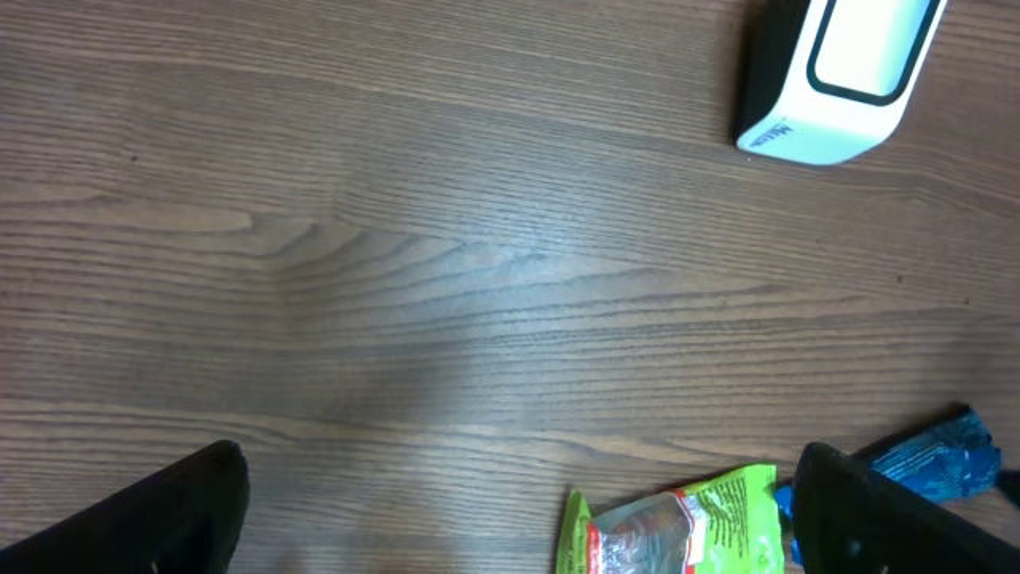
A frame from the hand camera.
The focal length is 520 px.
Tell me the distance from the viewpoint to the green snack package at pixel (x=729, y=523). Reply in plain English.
Looking through the camera, the green snack package at pixel (x=729, y=523) is about 14.1 inches away.
